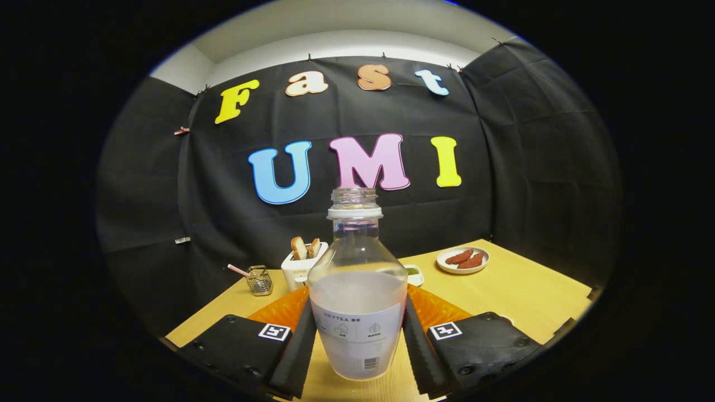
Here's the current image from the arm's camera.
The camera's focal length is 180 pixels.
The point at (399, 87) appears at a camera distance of 32.0 in.
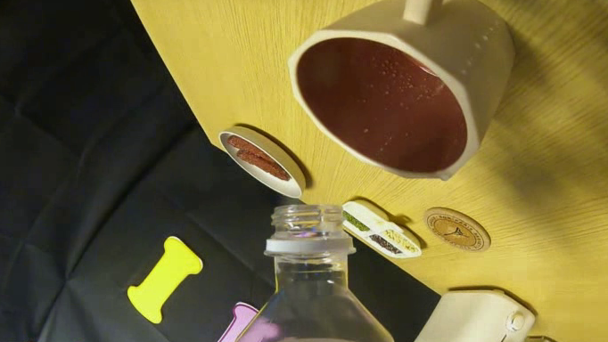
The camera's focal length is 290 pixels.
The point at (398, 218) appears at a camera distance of 18.5 in.
